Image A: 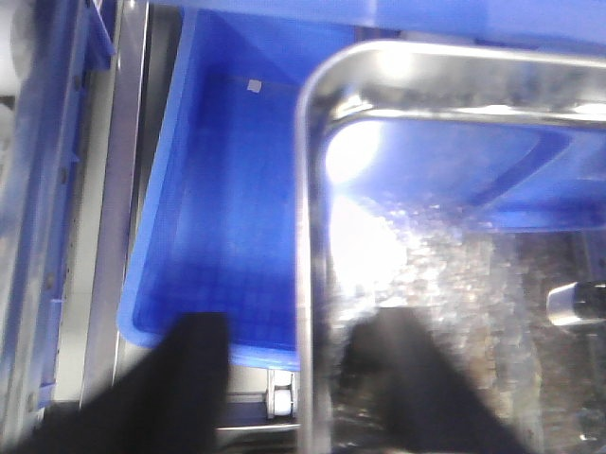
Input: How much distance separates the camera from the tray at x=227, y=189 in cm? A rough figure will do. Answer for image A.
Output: 71
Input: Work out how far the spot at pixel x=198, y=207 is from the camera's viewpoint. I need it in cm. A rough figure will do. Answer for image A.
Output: 69
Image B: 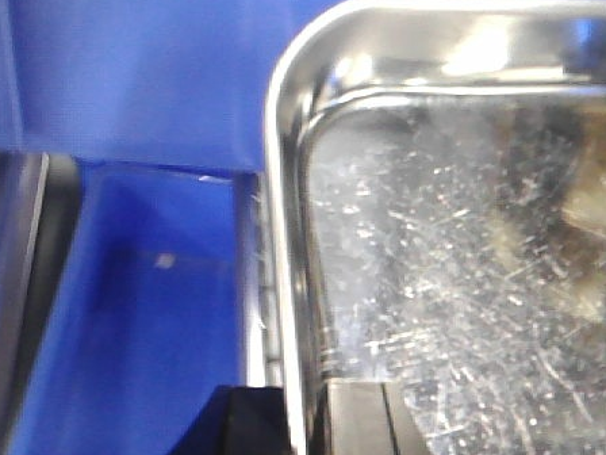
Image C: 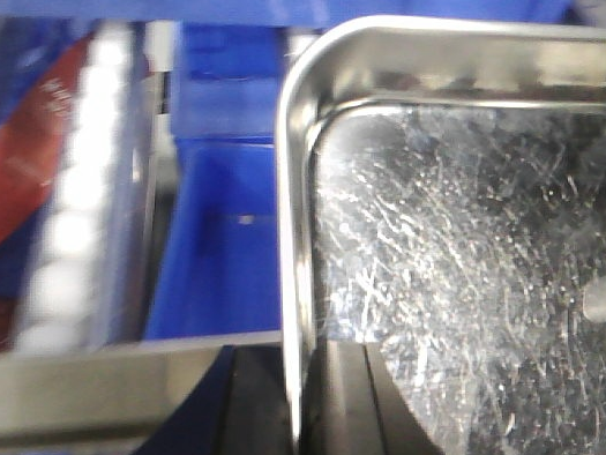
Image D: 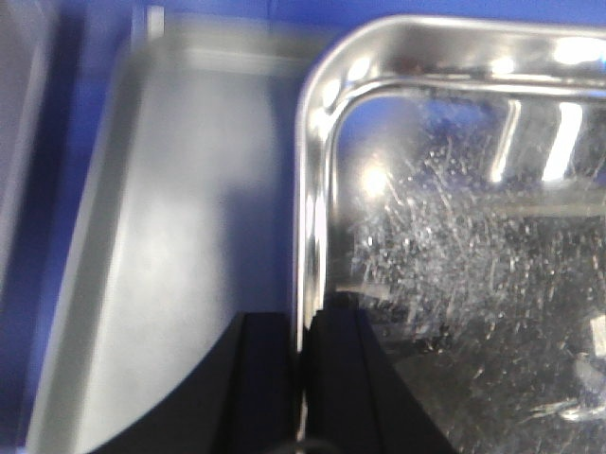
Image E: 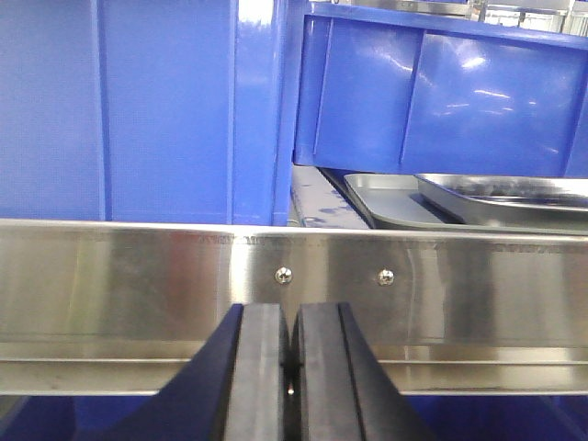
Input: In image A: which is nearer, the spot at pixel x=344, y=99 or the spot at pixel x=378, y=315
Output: spot at pixel x=378, y=315
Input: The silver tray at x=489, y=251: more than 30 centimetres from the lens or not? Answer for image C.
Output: No.
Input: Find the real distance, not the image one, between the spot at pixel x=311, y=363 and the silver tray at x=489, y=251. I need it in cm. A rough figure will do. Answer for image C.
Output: 7
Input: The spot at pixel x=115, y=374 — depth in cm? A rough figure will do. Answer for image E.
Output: 25
